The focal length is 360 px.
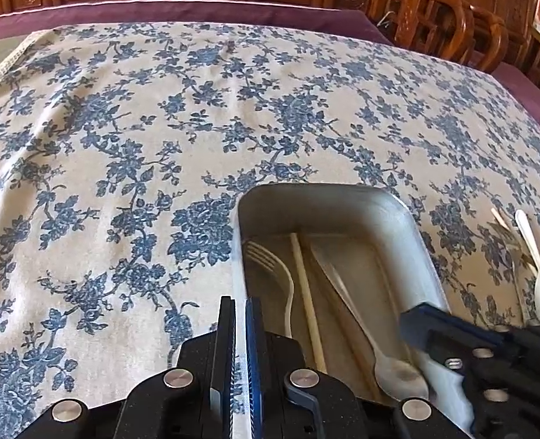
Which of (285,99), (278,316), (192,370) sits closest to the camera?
(192,370)

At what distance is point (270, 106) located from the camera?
15.70 inches

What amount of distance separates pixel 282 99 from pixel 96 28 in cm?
37.3

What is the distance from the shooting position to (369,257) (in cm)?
27.2

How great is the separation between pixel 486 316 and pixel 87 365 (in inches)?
11.97

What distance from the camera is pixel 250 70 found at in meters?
0.454

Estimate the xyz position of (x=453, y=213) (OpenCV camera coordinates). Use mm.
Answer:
(187, -5, 332)

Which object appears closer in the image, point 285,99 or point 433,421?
point 433,421

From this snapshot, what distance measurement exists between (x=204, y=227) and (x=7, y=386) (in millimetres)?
185

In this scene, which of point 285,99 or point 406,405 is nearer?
point 406,405

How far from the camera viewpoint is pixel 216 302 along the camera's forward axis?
23.3 cm

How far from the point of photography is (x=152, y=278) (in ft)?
0.771

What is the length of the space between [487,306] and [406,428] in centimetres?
26.0

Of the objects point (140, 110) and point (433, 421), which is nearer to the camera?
point (433, 421)

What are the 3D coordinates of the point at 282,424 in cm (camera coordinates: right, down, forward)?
(0.3, 4.6, 7.1)

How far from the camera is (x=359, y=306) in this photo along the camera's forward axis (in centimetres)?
24.6

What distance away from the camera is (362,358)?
22.1cm

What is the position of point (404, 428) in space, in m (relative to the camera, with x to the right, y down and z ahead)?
(0.029, 0.044, 0.063)

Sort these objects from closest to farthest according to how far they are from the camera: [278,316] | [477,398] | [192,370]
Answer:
[192,370] < [477,398] < [278,316]

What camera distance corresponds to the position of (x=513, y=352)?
0.426 feet

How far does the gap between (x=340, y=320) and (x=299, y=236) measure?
7.2 cm

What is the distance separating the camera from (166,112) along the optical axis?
36.1 cm

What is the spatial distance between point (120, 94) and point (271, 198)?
0.257 m
